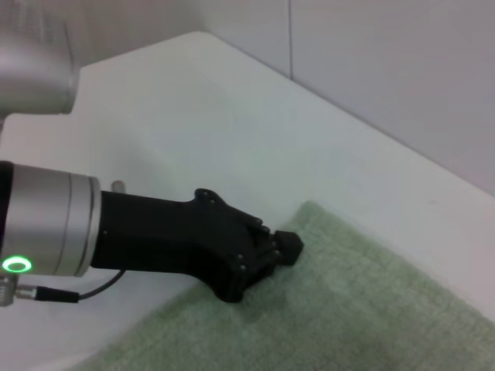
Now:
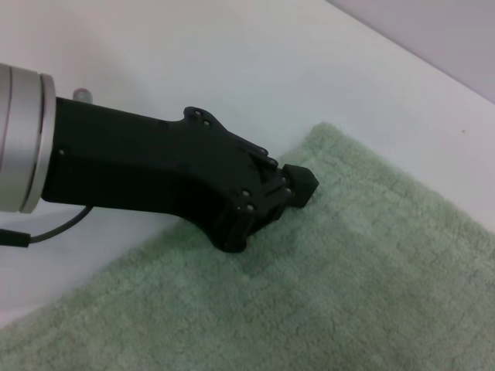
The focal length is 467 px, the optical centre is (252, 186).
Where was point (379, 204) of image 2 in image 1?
[355, 268]
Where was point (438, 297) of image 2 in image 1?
[401, 345]
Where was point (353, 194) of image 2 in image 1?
[333, 260]
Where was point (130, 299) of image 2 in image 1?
[152, 353]
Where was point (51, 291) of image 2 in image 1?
[91, 348]
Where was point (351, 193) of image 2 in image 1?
[332, 259]
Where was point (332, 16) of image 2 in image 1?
[321, 108]
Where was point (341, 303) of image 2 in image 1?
[322, 351]
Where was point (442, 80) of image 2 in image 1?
[413, 159]
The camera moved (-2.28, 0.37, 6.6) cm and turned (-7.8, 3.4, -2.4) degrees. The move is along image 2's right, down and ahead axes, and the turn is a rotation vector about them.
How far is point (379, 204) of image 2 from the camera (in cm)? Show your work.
Match in image 1: (355, 268)
Lens distortion: small
Without the rotation = (355, 268) rotated by (7.8, -3.4, 2.4) degrees = (323, 207)
Shift in x = 323 - 379 = -56 px
Pixels from centre = 323 - 252 = 71 px
Depth = (focal length * move right - pixels from centre * move ahead) / shift = (467 * (-2.28) - 71 * 6.6) / (-56) = (-1064.76 - 468.6) / (-56) = -1533.36 / (-56) = 27.4 cm
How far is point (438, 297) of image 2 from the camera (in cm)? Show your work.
Match in image 1: (401, 345)
Lens distortion: small
Without the rotation = (401, 345) rotated by (7.8, -3.4, 2.4) degrees = (361, 280)
Shift in x = 361 - 438 = -77 px
Pixels from centre = 361 - 252 = 109 px
Depth = (focal length * move right - pixels from centre * move ahead) / shift = (467 * (-2.28) - 109 * 6.6) / (-77) = (-1064.76 - 719.4) / (-77) = -1784.16 / (-77) = 23.2 cm
